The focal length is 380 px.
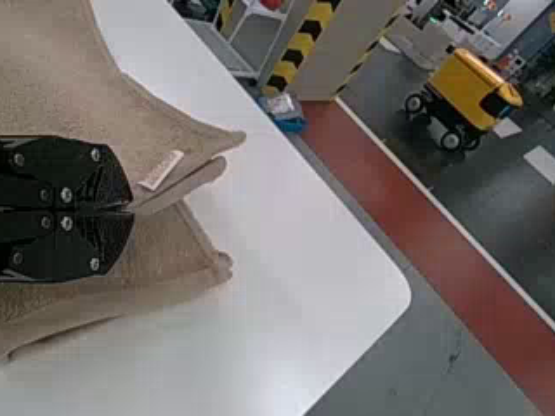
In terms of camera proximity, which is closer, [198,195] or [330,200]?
[198,195]

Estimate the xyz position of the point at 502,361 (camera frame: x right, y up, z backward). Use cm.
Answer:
(110.0, -75.5, -189.6)

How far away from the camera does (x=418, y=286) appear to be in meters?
1.962

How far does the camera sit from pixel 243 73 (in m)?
2.324

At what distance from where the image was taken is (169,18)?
1.824 ft

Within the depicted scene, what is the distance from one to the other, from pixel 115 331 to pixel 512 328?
2.457m

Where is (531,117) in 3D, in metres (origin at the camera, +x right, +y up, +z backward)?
(5.110, 1.839, -7.793)

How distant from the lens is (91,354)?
0.706ft

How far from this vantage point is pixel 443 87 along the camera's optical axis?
364.2 cm

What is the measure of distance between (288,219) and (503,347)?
208.7cm

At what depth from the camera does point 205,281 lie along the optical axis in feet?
0.923

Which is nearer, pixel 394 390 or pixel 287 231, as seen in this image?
pixel 287 231

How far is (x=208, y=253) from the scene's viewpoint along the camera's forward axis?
296 mm

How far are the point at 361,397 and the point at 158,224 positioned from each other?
1300 millimetres

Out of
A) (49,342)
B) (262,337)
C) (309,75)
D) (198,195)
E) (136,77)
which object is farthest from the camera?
(309,75)

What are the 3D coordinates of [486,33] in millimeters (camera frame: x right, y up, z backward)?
(4715, 3950, -8686)

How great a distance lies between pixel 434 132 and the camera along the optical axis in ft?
12.688

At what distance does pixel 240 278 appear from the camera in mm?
312

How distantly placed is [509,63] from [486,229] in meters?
8.425

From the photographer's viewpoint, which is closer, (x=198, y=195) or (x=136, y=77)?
(x=198, y=195)

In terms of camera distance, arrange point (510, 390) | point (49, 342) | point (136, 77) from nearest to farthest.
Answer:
point (49, 342) → point (136, 77) → point (510, 390)

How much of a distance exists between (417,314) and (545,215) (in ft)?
9.663

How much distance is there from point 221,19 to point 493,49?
26.953 ft
